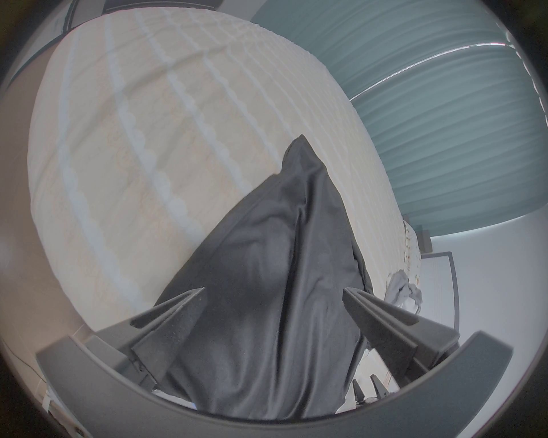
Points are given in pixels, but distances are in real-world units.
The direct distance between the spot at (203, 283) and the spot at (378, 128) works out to 167.5 cm.
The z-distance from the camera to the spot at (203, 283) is 11.3 cm.
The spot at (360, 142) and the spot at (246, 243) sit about 75.0 cm from each other.
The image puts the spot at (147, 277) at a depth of 9.4 cm.
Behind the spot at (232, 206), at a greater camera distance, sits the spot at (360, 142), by 44.8 cm.
